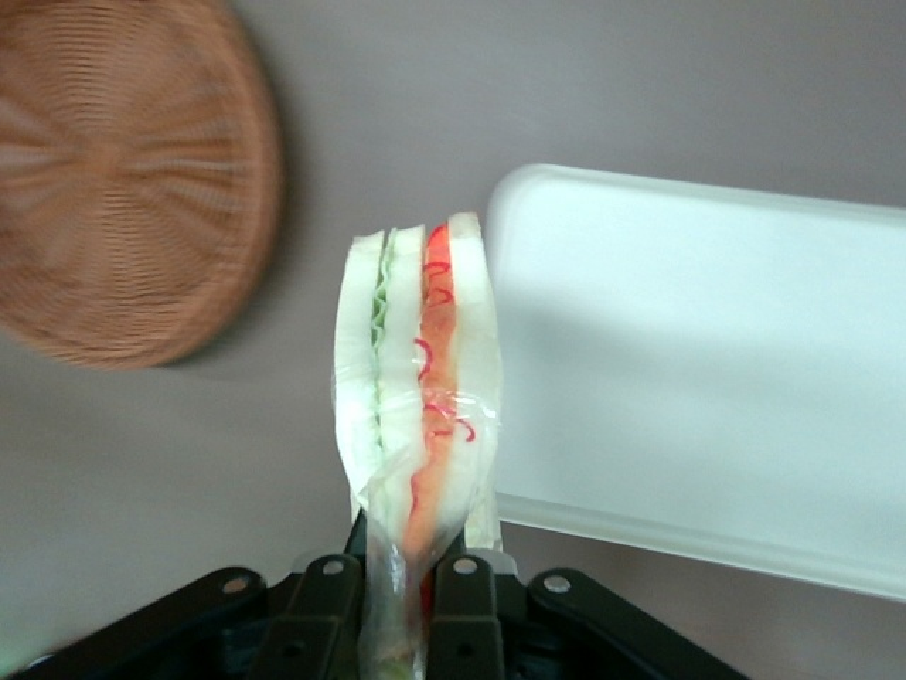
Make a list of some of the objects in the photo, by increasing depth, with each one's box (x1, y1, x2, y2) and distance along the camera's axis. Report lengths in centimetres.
white plastic tray: [487, 166, 906, 599]; 37.9 cm
brown wicker basket: [0, 0, 282, 368]; 39.5 cm

